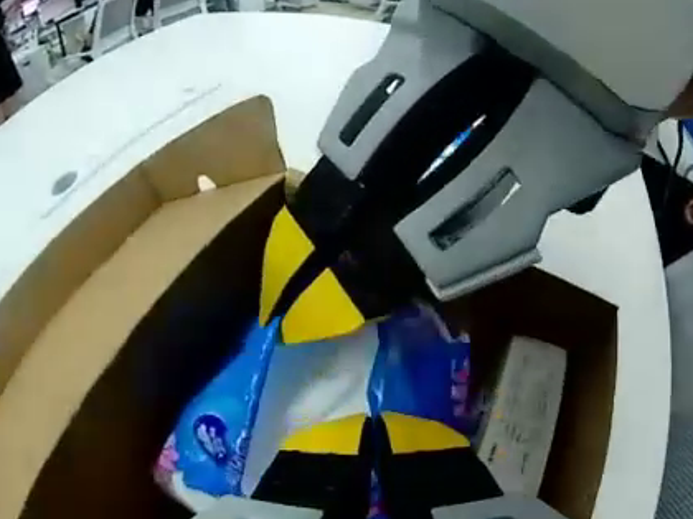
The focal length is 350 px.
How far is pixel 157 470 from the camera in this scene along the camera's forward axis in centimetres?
10.8

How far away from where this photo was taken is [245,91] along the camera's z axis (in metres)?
0.399

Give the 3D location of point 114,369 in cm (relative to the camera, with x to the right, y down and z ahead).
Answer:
(-7.7, 3.6, 9.2)

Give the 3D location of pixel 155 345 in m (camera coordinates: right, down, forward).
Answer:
(-0.068, 0.030, 0.108)

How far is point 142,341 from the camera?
0.336ft

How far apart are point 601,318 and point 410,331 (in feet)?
0.259

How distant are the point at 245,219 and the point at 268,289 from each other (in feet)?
0.102

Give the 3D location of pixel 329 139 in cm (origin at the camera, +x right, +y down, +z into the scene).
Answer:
(-0.6, -3.8, 10.6)

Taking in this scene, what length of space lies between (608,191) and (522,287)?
0.948 feet

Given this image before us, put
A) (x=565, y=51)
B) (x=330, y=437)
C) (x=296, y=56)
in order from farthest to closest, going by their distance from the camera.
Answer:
(x=296, y=56) > (x=330, y=437) > (x=565, y=51)

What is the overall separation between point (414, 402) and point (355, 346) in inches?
1.27

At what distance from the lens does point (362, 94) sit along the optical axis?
0.098 meters

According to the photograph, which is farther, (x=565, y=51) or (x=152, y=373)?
(x=152, y=373)

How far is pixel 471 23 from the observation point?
6.9 cm

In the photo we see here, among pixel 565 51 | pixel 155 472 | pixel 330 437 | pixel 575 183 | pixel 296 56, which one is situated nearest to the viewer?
pixel 565 51

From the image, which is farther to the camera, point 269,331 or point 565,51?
point 269,331

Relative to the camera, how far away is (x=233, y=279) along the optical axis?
0.450 feet

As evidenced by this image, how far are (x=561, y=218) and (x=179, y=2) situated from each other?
3122 mm

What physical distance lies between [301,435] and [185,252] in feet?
0.263

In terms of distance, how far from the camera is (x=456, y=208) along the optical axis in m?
0.083

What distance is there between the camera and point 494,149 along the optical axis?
0.076 m

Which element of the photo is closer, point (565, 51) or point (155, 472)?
point (565, 51)

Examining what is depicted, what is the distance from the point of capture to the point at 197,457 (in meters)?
0.104
